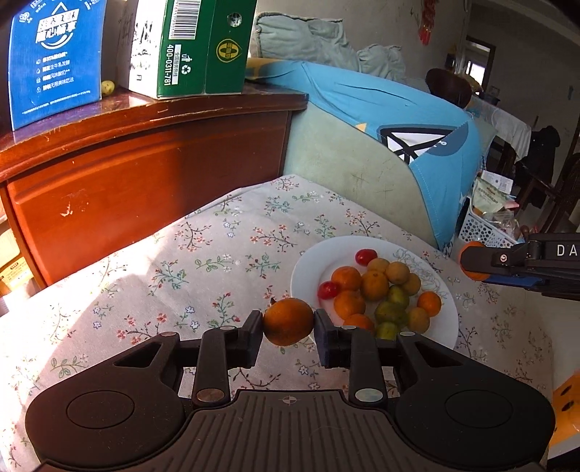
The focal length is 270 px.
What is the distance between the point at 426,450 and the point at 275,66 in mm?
563

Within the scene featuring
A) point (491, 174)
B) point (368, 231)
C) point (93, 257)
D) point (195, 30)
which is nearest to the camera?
point (195, 30)

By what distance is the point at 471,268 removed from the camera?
0.16 metres

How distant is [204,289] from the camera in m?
0.28

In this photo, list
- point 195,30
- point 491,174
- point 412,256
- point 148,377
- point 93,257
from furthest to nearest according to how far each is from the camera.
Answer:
point 491,174 > point 412,256 > point 93,257 > point 195,30 > point 148,377

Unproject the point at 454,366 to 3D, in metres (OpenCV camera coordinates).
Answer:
(0.049, 0.035, 0.065)

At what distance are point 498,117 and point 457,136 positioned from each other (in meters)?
2.13

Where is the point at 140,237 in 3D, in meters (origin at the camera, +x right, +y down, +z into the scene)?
(-0.202, -0.018, 0.324)

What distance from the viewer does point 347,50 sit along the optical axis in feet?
2.56

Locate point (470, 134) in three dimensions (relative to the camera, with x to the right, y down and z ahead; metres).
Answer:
(0.251, -0.163, 0.291)

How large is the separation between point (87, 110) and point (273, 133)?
0.977 feet

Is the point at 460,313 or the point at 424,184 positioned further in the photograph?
the point at 424,184

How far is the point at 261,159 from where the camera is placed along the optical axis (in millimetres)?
443

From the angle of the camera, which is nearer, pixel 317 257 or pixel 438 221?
pixel 317 257

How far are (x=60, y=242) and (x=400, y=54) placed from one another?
4.906 feet

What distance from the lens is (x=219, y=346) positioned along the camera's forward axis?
86 mm

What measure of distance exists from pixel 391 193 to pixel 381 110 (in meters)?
0.13

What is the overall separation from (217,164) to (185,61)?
168 millimetres

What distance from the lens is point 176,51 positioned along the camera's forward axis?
21.0 cm

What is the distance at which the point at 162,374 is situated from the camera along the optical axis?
2.66 inches

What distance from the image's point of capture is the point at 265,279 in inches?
11.97

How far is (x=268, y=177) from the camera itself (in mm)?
486

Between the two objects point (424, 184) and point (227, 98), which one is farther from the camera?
point (424, 184)
